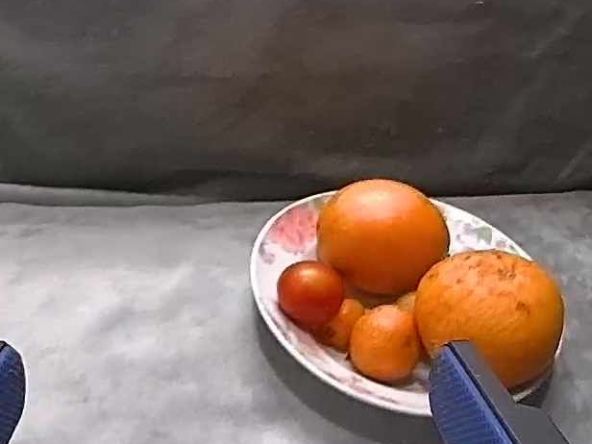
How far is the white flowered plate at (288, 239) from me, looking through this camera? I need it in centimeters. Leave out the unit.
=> 34.2
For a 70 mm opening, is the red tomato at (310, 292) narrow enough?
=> yes
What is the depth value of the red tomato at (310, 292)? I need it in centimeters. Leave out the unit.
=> 28.2
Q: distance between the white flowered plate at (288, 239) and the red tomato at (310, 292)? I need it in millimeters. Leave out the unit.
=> 64
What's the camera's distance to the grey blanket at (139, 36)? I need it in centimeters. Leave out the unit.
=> 34.2
